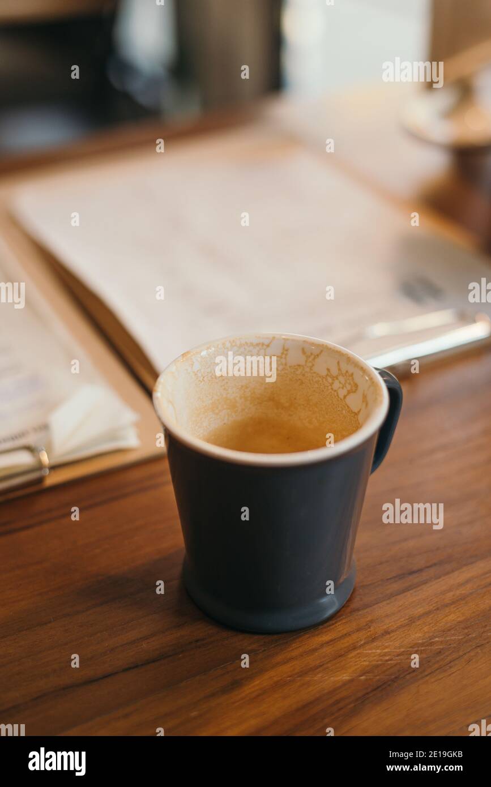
Input: The blue ceramic mug — depth? (in millimetres) No need to be exact.
Output: About 418 mm from the camera.
Input: The mug handle — depth? (in millimetres) No need to be exact.
Output: About 456 mm from the camera.
Input: The mug rim @ (291, 456) — depth? (in millimetres) No need to be exact.
Output: About 409 mm from the camera.
Input: The spot at (243, 402) — depth? (in millimetres) No need to be exact.
Output: About 477 mm from the camera.
Input: The spot at (418, 456) — depth? (in millimetres) No need to be exact.
Output: About 551 mm from the camera.
Input: The spot at (385, 596) — depth? (in millimetres) No need to be exact.
Output: About 476 mm from the camera.
Input: Estimate the distance that separates the blue ceramic mug @ (272, 496) and the spot at (238, 423). (in millimetres) No need to be exact.
Output: It's about 71 mm.
